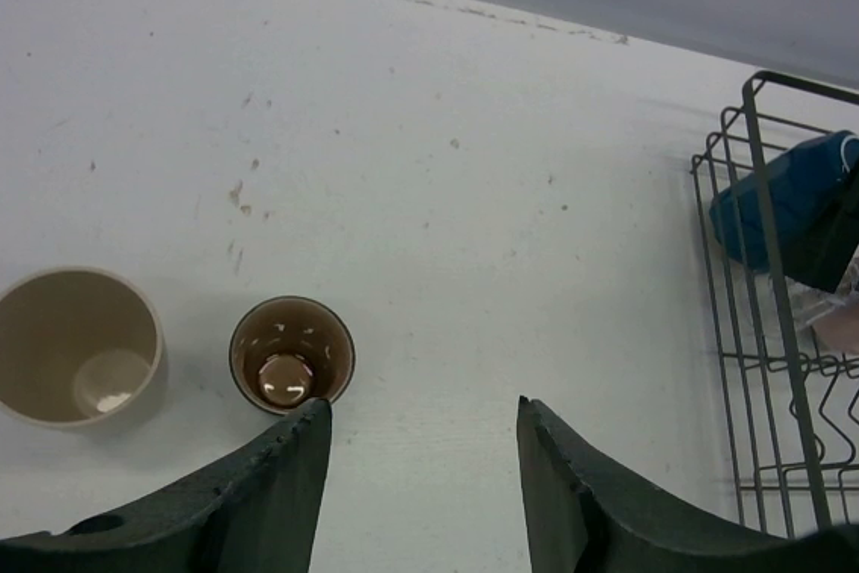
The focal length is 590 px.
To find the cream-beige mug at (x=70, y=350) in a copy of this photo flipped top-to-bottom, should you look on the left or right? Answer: left
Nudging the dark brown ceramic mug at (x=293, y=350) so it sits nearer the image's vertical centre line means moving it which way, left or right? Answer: right
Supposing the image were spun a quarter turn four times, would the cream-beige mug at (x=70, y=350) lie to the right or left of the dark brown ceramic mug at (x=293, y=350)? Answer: left
